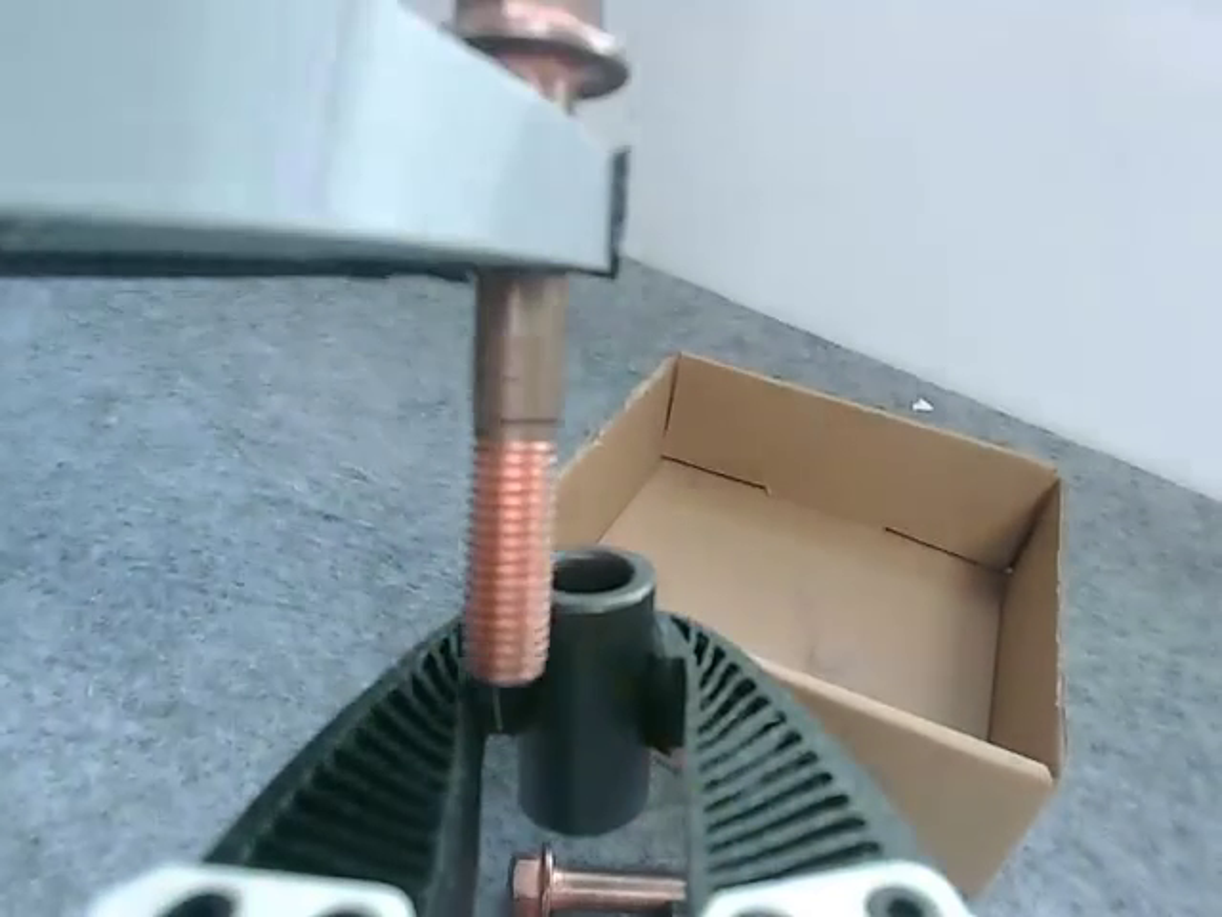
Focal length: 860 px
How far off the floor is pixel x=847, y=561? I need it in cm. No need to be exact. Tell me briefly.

It's 0cm up.

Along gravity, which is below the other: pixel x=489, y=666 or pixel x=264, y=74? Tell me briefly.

It's pixel x=489, y=666.

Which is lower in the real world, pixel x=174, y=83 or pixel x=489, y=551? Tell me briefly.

It's pixel x=489, y=551.

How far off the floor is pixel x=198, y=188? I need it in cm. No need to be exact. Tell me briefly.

Its height is 19cm.

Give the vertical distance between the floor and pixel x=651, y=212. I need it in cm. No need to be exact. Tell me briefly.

It's 4cm up.

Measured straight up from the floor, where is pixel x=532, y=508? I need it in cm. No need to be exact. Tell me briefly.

Its height is 15cm.

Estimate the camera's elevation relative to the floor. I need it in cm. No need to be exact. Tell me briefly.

It's 21cm up.

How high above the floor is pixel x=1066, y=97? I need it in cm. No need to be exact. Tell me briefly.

Its height is 15cm.

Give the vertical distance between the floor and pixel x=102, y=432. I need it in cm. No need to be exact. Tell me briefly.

It's 0cm up.

